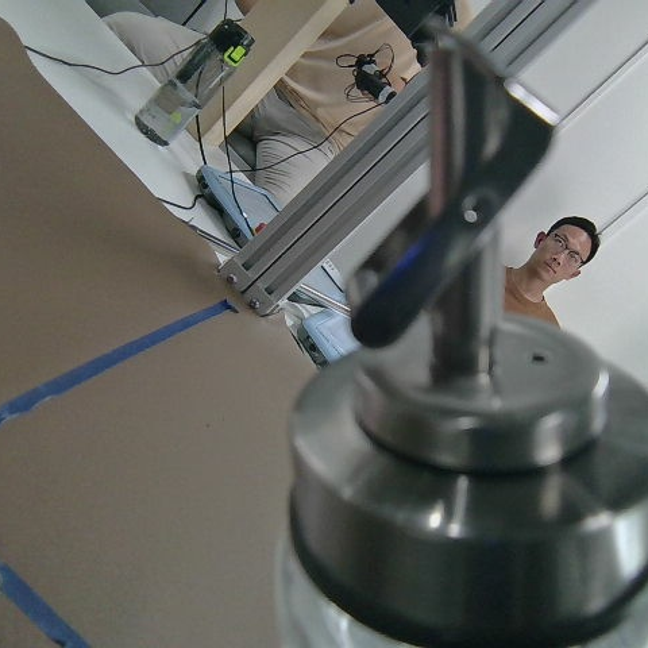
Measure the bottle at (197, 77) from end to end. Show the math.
Actual size ≈ 23.4 cm
Opposite edges: (147, 135), (242, 28)
Size in the image = √((242 − 147)² + (135 − 28)²) = 143 px
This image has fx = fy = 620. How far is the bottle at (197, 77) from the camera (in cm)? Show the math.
Distance = focal length × actual size ÷ size in the image = 620 × 23.4 ÷ 143 = 101.5 cm
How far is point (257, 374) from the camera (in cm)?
54.2
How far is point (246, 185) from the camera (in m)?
1.15
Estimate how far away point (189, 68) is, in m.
1.00
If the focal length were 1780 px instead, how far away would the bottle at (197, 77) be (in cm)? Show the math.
Distance = focal length × actual size ÷ size in the image = 1780 × 23.4 ÷ 143 = 291.3 cm
